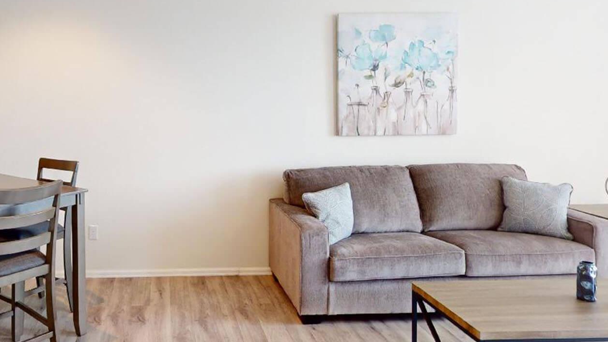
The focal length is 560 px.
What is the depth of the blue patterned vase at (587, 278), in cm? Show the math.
Endpoints: (586, 261), (586, 301)
Physical size: about 18.9 cm
Size in the image = 301 - 261 = 40 px
Depth = focal length * physical size / size in the image = 560 * 18.9 / 40 = 264.6 cm
